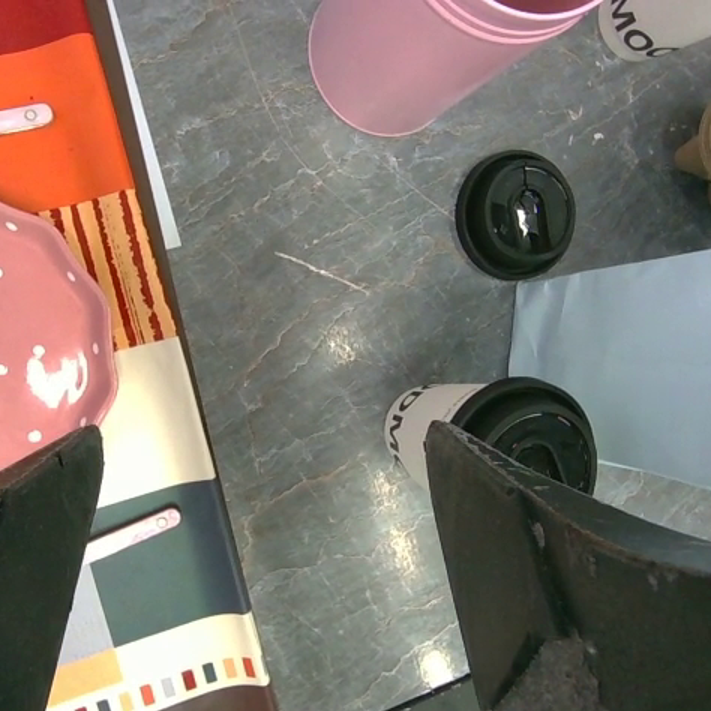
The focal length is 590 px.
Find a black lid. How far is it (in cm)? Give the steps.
Position in the image: (516, 201)
Endpoints: (516, 150), (516, 279)
Size in pixels = 279 - 150 = 129 px
Real size ≈ 8.8 cm
Depth = focal length · real size / size in pixels = 590 · 8.8 / 129 = 40.2 cm
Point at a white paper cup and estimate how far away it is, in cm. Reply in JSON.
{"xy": [639, 29], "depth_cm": 39.1}
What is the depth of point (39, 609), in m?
0.108
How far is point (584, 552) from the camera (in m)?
0.075
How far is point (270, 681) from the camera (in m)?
0.400
